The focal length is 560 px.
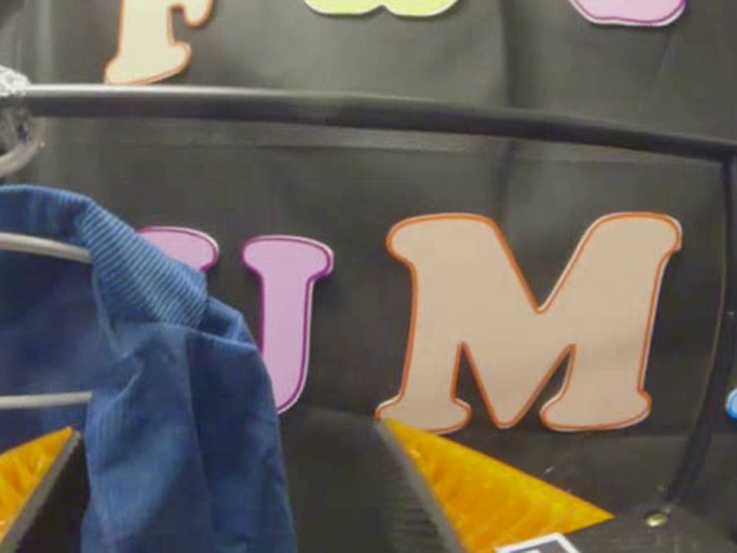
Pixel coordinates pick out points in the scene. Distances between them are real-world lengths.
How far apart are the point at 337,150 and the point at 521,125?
16.53 inches

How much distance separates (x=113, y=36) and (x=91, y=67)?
0.242ft

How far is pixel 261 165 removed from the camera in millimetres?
676

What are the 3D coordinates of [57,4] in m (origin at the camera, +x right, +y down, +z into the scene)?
(-0.583, -0.604, 0.806)

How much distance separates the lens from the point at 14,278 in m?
0.214

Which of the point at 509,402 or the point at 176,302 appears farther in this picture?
the point at 509,402

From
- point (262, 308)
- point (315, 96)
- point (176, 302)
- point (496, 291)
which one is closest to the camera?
point (315, 96)

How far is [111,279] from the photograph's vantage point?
24.1 centimetres

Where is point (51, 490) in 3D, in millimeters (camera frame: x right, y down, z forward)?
(-67, 59, 100)

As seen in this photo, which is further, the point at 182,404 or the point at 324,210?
the point at 324,210

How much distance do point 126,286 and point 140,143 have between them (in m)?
0.567

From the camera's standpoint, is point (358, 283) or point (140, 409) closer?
point (140, 409)

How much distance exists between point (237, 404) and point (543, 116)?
0.248m

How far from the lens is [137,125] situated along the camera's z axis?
722 millimetres

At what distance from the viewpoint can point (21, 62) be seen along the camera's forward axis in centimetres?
80.0

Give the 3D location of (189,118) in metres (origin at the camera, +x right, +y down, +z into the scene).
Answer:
(-0.081, -0.083, 0.231)

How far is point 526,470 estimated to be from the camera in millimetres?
613

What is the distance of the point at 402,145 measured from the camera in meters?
0.639

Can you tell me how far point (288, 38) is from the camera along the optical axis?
0.704m

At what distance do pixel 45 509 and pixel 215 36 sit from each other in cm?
80.6

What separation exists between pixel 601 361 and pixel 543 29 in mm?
480

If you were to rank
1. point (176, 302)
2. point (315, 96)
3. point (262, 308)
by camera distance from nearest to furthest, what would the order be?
point (315, 96) → point (176, 302) → point (262, 308)

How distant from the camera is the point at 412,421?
2.060ft
